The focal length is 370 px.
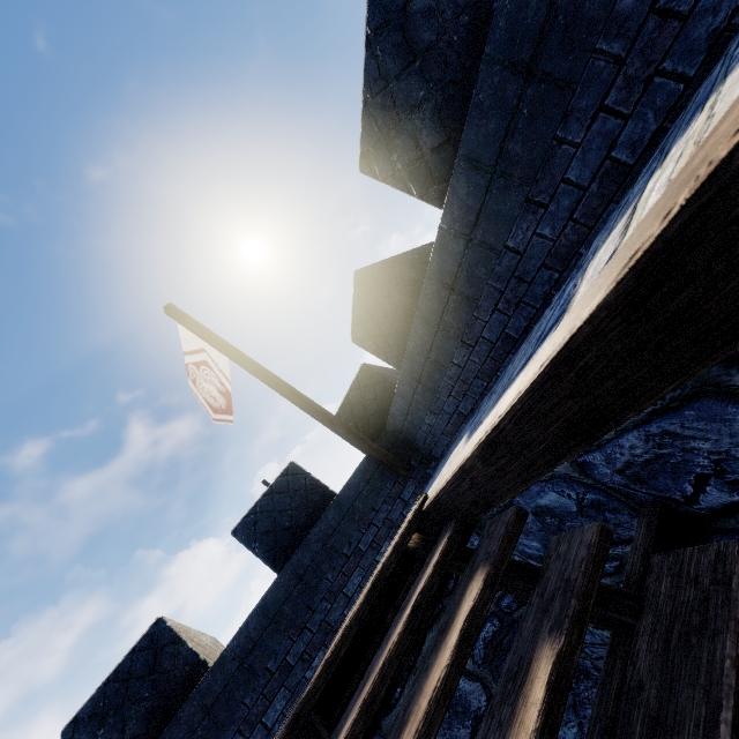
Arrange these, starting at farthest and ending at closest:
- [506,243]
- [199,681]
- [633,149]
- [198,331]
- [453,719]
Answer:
[198,331] → [199,681] → [453,719] → [506,243] → [633,149]

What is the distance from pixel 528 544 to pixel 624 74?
8.63ft

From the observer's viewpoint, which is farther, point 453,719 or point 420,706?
point 453,719

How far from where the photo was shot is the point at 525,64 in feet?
6.33

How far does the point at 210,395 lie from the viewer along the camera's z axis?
8227 millimetres

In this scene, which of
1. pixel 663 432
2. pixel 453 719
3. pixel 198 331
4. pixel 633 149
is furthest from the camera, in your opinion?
pixel 198 331

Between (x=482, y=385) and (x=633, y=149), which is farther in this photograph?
(x=482, y=385)

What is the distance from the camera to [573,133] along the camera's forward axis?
2018 mm

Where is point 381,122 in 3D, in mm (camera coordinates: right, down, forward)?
(95, -1926, 2887)

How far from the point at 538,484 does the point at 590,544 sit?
0.60 metres

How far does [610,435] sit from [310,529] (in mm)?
4940

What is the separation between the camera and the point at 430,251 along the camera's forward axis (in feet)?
15.0

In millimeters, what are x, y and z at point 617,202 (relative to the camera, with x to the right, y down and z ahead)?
(1419, -956, 2117)

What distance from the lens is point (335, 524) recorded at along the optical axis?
5254mm

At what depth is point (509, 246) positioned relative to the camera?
2.68m

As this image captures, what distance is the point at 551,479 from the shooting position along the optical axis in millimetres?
1763

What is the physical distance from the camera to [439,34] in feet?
7.50

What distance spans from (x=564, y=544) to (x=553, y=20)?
2.37m

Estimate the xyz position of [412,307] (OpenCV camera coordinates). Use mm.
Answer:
(484, -690, 4129)

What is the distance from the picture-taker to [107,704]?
4.27 m

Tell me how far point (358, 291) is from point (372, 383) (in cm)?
231

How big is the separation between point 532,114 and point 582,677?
4407mm

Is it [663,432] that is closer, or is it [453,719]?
[663,432]
